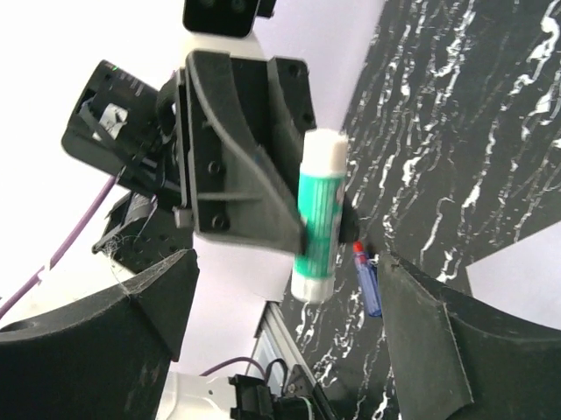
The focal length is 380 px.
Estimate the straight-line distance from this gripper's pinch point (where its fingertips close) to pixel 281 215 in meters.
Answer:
0.023

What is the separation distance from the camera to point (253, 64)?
22.2 cm

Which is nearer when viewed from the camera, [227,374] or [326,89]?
[326,89]

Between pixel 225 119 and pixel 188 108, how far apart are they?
0.087ft

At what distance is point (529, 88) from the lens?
1.194 ft

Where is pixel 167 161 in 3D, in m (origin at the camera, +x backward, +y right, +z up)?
(-0.301, -0.087, 0.038)

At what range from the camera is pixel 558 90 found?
1.092 ft

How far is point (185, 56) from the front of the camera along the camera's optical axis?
0.215m

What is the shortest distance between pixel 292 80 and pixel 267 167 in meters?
0.071

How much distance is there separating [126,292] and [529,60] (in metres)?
0.437

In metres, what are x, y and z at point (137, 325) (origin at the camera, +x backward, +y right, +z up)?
(-0.096, -0.035, -0.029)

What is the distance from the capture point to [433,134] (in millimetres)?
481

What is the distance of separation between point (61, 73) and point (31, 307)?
1.504 ft

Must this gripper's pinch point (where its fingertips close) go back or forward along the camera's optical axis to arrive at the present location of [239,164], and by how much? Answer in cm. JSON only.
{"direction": "forward", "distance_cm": 4.6}

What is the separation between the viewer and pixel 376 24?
71.4 cm

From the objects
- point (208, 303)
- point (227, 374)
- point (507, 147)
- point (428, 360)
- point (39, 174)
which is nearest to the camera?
point (428, 360)

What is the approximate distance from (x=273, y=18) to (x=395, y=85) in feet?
0.897

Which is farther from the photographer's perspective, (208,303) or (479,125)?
(208,303)

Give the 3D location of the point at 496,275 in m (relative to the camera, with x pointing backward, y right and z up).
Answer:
(-0.345, 0.205, -0.062)

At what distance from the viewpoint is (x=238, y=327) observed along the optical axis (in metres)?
0.856

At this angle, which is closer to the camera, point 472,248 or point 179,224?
point 179,224

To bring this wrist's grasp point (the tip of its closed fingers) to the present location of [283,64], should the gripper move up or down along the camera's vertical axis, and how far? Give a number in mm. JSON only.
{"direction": "up", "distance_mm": 103}

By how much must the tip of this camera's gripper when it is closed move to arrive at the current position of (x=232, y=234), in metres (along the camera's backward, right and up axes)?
(-0.051, -0.026, 0.006)

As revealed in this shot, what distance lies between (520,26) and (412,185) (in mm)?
212

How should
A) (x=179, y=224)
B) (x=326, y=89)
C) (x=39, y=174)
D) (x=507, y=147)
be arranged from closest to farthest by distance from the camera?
(x=179, y=224)
(x=507, y=147)
(x=39, y=174)
(x=326, y=89)

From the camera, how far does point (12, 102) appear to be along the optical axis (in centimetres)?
63.7

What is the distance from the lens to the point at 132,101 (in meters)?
0.263
